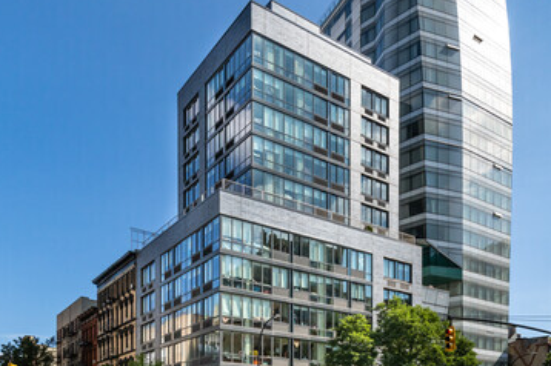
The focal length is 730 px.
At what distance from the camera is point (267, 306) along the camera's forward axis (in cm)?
6029

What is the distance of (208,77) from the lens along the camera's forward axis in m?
74.7

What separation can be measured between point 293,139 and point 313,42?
10.1m

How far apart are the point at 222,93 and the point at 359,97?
1400cm

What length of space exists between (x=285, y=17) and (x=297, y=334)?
28986 millimetres

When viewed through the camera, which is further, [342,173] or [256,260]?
[342,173]

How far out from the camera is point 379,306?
6398cm

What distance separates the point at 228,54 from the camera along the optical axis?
69.3 m

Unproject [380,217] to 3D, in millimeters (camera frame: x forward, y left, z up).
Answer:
(74971, -10912, -3585)

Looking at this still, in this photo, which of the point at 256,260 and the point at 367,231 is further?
the point at 367,231

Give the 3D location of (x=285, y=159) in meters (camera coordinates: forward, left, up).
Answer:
(65.95, -0.92, 2.15)

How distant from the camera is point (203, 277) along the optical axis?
60359 mm

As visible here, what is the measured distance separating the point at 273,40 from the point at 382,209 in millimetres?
21348

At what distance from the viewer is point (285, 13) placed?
69470 mm

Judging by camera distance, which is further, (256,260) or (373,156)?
(373,156)

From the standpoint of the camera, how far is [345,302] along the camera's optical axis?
66313 mm

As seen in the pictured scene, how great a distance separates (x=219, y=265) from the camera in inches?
2265

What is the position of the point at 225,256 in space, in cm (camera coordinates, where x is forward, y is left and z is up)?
(5796, 399, -585)

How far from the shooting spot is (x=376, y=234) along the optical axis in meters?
71.2

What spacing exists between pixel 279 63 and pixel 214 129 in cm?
1056

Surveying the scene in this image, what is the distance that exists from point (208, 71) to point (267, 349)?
30.0 m
